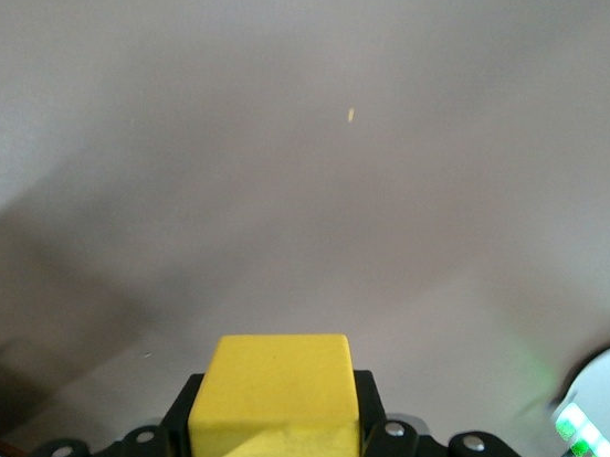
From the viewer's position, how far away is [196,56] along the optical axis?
1.037 ft

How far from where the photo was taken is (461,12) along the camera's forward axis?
325mm

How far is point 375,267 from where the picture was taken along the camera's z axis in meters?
0.43

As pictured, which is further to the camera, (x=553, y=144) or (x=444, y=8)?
(x=553, y=144)

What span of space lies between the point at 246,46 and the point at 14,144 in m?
0.19

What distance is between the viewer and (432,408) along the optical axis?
0.55m

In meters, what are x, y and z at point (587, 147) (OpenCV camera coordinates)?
(0.264, -0.076, 0.395)

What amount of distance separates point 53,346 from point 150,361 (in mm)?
94

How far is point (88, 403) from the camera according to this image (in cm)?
46.6

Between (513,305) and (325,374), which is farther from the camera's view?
(513,305)

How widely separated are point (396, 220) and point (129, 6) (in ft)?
0.91

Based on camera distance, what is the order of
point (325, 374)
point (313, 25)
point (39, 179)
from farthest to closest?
1. point (39, 179)
2. point (313, 25)
3. point (325, 374)

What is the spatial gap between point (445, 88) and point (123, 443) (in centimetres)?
33.8

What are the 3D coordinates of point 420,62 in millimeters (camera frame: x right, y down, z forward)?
(91, -132, 339)

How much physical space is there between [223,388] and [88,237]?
0.964 ft

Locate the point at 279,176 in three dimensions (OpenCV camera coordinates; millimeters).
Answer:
(-22, -45, 369)

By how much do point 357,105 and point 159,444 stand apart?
29.7 cm

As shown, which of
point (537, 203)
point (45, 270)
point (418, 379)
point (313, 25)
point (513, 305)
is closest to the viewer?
point (313, 25)

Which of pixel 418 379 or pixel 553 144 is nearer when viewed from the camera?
pixel 553 144

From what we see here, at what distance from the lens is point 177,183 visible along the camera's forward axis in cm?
36.0

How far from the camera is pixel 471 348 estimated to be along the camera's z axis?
505 millimetres

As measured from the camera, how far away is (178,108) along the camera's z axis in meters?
0.33

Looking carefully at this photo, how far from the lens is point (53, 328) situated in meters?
0.41
